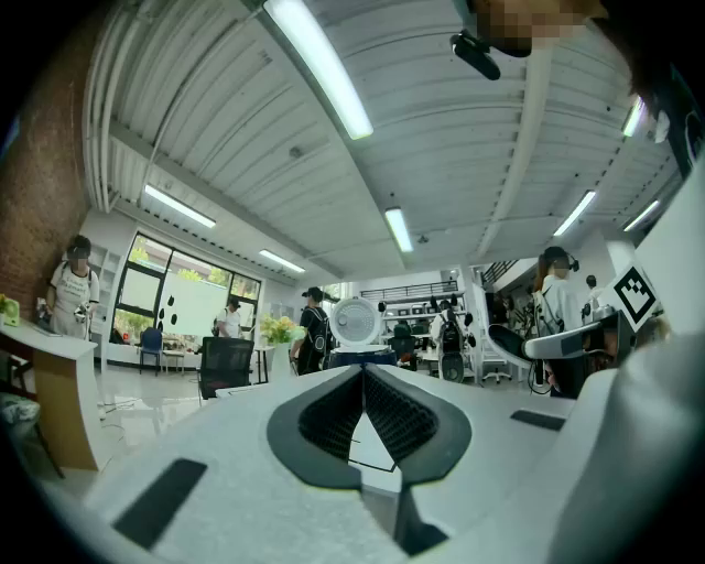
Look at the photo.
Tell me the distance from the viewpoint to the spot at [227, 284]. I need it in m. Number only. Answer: 3.66
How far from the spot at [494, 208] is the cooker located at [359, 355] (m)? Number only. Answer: 3.11
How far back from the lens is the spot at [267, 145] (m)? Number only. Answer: 1.36
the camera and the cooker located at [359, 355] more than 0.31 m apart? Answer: yes
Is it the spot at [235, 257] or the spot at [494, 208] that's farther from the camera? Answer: spot at [235, 257]
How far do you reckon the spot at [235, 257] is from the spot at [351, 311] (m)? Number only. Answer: 4.26
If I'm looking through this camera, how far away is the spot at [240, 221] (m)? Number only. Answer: 2.23
